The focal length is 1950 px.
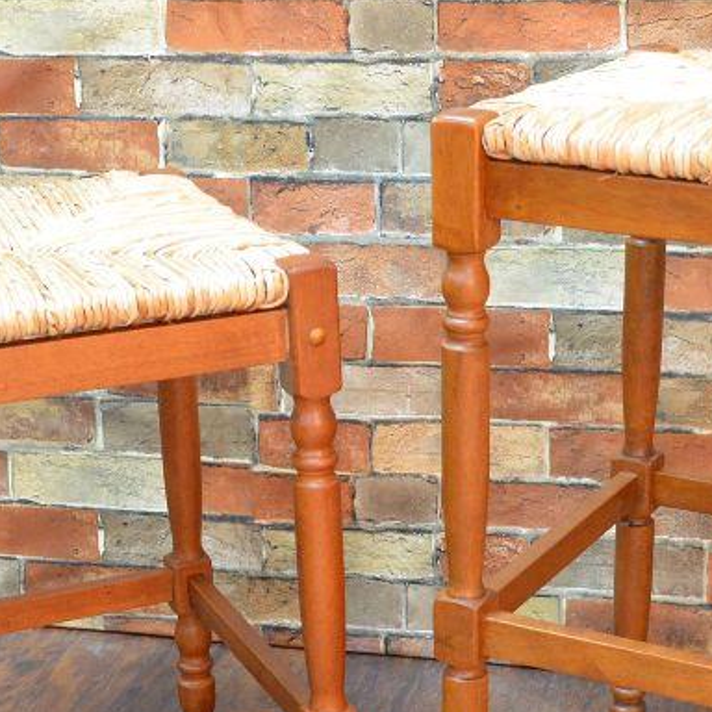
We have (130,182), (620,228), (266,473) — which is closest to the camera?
(620,228)

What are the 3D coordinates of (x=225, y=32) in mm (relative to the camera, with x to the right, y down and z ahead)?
(-148, -366, 2247)

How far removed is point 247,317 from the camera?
5.62ft

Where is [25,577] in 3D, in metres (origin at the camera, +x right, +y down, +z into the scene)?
(-0.42, 0.28, 2.49)

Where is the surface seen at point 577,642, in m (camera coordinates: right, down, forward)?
(0.20, 0.25, 1.72)

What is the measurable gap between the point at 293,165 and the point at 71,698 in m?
0.69

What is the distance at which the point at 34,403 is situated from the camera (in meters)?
2.41

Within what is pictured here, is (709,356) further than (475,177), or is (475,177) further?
(709,356)

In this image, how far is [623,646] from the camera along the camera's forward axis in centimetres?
170

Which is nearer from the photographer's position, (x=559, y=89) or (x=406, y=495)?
(x=559, y=89)

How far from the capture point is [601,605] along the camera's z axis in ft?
7.66

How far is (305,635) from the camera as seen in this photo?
1.83m

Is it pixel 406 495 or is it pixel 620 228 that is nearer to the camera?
pixel 620 228

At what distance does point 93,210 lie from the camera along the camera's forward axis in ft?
6.28

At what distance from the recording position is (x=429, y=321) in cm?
227

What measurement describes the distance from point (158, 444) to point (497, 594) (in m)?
0.76

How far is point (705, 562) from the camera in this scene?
89.5 inches

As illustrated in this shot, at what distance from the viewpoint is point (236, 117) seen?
7.44ft

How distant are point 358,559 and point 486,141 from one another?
0.84m

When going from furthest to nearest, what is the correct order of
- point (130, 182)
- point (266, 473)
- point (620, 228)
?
point (266, 473) → point (130, 182) → point (620, 228)

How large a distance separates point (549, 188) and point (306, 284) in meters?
0.23

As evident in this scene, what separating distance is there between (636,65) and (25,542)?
106 cm

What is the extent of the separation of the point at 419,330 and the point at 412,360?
38 mm
